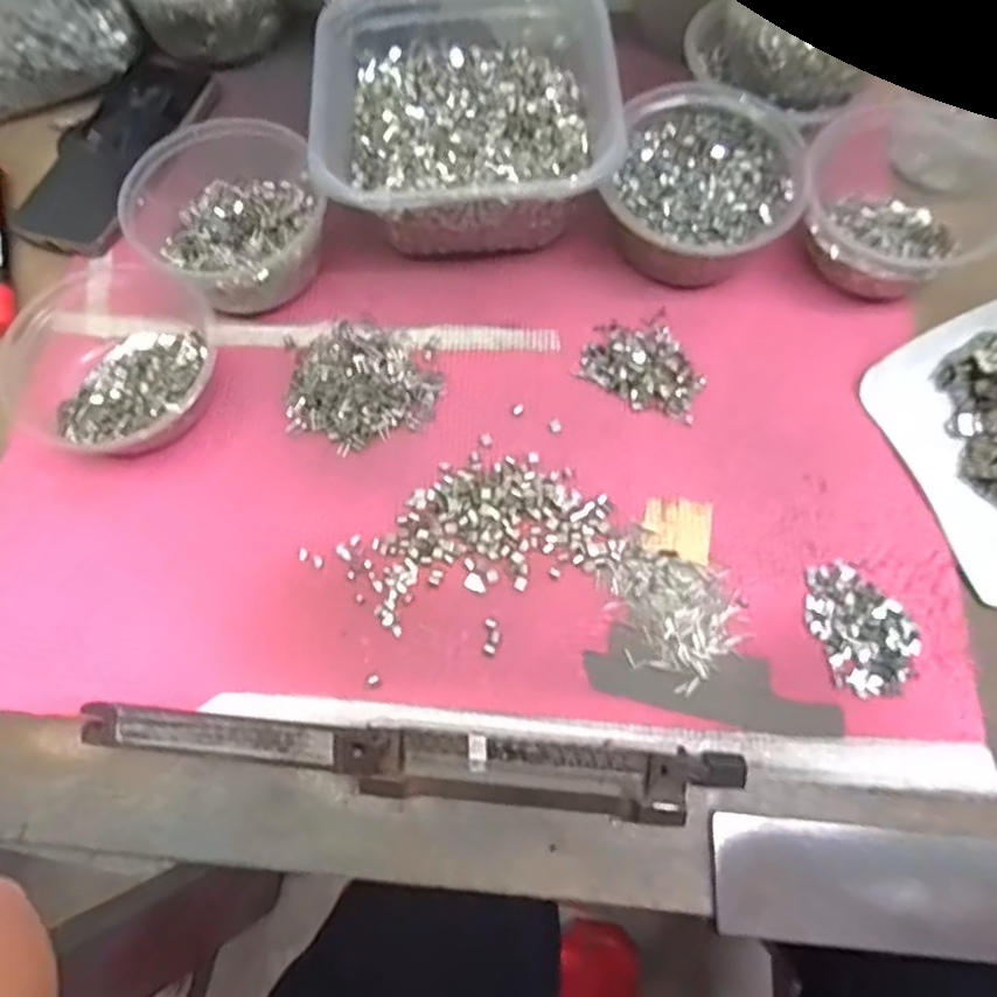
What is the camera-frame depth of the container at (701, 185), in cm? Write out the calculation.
Edge pixels: (701, 82), (701, 287)
True size across the line of sight ≈ 12.2 cm
Apparent size = 287 − 82 = 205 px
Focal length ≈ 710 px
Depth = focal length × true size ÷ apparent size = 710 × 12.2 ÷ 205 = 42.3 cm
